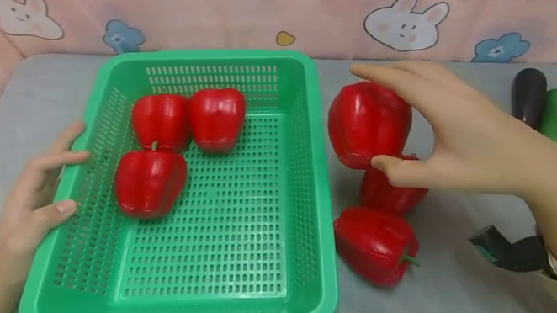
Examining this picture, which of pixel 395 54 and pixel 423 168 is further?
pixel 395 54

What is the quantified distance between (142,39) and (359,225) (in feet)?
1.490

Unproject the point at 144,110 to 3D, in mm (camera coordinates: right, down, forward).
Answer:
(-165, -63, 501)

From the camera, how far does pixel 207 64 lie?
53.5cm

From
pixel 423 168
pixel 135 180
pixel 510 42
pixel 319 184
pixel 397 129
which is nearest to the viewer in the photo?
pixel 423 168

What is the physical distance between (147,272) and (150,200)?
0.090 meters

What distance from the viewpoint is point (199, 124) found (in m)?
0.505

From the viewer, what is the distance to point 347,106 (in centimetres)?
36.8

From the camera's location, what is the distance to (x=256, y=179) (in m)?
0.530

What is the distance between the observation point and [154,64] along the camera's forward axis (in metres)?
0.523

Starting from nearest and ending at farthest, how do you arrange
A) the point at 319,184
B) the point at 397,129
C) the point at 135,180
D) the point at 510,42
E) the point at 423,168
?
the point at 423,168
the point at 397,129
the point at 319,184
the point at 135,180
the point at 510,42

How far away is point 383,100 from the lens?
0.355m

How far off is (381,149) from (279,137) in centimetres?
22.4

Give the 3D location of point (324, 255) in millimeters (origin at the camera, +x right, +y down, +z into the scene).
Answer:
(42, 98, 383)

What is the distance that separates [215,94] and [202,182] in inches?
4.93

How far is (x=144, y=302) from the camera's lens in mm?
457

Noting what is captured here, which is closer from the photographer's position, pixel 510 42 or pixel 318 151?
pixel 318 151

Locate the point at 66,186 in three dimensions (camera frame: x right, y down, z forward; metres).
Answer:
(-0.214, 0.033, 0.426)

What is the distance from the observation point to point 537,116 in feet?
1.773

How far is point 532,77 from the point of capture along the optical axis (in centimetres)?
57.0

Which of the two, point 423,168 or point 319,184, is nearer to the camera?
point 423,168

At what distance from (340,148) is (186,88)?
266 millimetres

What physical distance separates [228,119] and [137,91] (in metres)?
0.133
